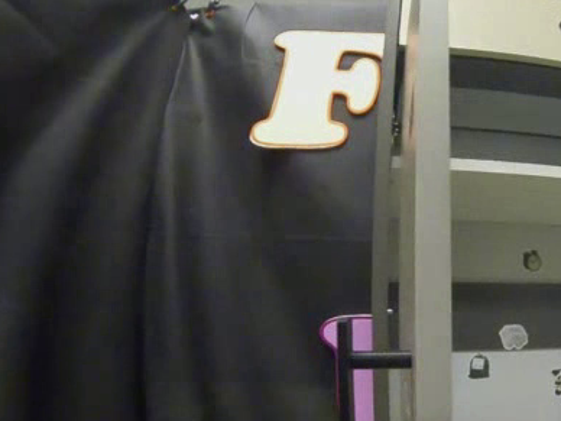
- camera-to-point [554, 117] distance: 0.607 m.
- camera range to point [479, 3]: 0.492 m.
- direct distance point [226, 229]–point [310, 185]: 0.162 m.
